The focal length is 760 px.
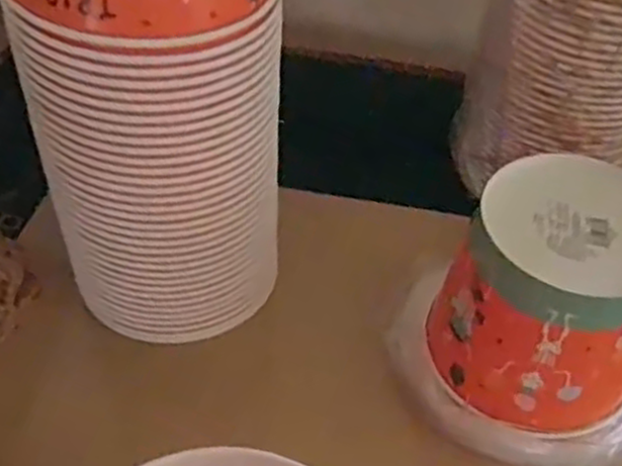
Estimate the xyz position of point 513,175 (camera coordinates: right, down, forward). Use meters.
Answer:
(0.136, -0.038, 0.506)

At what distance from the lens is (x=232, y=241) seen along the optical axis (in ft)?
1.856

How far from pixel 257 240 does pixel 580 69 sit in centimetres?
28.8

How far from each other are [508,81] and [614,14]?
0.099 meters

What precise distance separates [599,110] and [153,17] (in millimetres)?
381

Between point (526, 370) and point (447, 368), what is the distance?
0.067 metres

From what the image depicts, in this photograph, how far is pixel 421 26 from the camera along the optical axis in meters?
0.951

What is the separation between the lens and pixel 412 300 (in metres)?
0.615

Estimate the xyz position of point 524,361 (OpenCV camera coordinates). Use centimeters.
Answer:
(13.9, 8.4, 48.0)

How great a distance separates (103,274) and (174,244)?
0.200ft

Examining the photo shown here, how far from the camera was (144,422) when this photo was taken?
0.658 metres

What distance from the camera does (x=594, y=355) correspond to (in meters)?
0.470

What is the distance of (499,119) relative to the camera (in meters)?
0.677

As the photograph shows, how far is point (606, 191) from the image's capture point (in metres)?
0.509

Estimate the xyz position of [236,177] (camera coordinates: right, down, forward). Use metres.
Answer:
(-0.052, -0.038, 0.543)

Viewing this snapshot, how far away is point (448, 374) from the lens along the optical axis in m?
0.534

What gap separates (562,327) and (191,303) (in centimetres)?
27.8

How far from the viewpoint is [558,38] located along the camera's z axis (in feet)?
1.952
